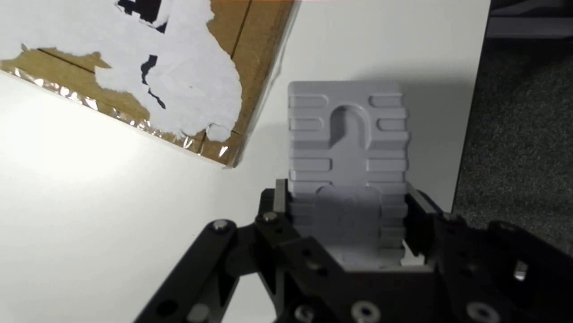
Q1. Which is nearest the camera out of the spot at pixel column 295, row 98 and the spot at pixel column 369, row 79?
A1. the spot at pixel column 295, row 98

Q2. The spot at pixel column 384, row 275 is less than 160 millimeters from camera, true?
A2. yes

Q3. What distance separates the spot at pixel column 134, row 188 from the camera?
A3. ~246 millimeters

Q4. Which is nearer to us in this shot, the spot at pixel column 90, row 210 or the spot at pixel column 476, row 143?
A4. the spot at pixel column 90, row 210

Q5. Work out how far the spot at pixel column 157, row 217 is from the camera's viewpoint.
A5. ~249 millimeters

